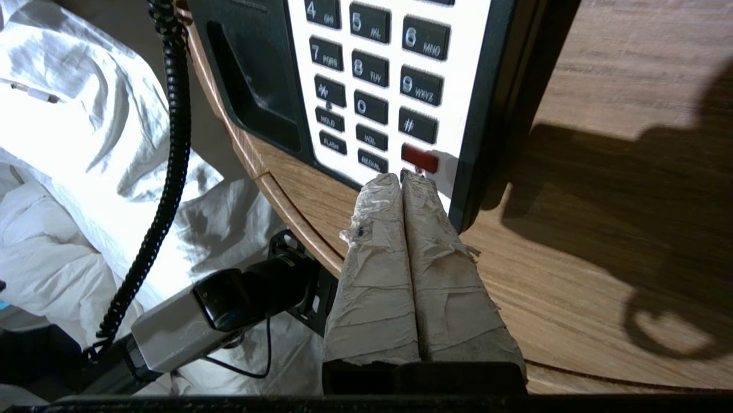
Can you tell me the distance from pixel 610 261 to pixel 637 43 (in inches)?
3.31

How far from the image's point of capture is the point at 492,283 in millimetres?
197

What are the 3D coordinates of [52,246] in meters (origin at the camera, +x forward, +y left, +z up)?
(1.188, 0.993, -0.125)

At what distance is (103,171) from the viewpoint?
21.52 inches

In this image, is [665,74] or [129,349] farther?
[129,349]

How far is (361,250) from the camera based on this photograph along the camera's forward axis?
0.093 meters

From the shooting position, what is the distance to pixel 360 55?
0.402 feet

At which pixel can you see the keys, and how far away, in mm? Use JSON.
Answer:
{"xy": [372, 69], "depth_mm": 123}

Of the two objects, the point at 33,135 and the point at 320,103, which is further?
the point at 33,135

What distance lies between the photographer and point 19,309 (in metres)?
1.109

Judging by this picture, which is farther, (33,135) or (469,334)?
(33,135)

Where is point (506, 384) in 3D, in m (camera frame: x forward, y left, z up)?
(0.062, -0.025, -0.030)

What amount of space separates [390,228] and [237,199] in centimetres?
65.8

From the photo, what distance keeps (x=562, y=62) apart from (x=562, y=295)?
0.107 meters

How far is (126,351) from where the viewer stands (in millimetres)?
439

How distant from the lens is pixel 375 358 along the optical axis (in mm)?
70

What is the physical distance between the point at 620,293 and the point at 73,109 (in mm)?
628

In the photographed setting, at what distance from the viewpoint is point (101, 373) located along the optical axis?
0.413 meters

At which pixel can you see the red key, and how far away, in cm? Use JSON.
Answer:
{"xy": [420, 159], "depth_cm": 13.7}
